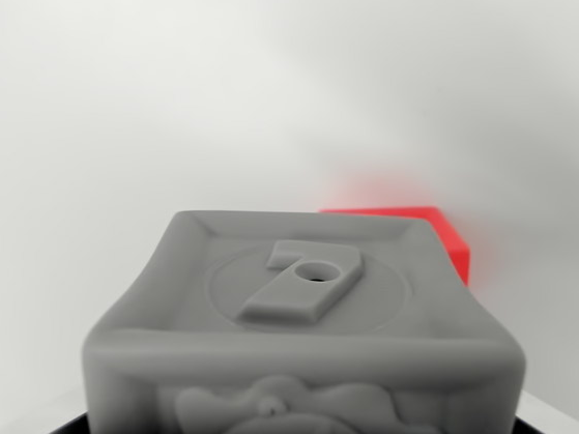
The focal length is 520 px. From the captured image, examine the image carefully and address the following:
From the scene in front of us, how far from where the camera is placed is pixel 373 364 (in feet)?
0.226

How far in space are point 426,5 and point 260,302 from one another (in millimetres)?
170

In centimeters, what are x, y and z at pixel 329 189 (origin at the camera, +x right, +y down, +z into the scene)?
(1.8, -1.2, 22.9)

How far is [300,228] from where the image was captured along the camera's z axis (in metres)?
0.105

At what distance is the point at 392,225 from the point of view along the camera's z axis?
107mm

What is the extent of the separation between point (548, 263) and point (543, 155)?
0.050m

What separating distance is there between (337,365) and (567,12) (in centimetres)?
19.8

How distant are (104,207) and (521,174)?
0.599 feet

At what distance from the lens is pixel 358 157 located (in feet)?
0.735

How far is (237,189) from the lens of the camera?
0.755 ft

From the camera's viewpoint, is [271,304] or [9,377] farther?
[9,377]

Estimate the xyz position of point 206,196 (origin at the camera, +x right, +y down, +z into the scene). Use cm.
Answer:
(-3.6, -0.9, 23.1)

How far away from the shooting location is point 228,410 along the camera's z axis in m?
0.071

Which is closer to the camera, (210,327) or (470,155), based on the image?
(210,327)

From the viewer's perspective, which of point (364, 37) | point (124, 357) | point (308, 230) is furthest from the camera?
point (364, 37)

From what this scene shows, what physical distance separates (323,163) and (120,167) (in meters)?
0.087

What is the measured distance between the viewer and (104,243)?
0.787ft

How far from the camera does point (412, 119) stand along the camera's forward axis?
21.9cm

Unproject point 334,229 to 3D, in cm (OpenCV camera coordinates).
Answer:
(0.9, 0.3, 10.5)

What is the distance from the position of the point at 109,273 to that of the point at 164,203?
4.3cm

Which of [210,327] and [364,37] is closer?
[210,327]

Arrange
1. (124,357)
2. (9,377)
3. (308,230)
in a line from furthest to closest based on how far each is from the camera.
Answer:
(9,377), (308,230), (124,357)

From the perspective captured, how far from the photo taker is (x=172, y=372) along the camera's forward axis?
0.069m
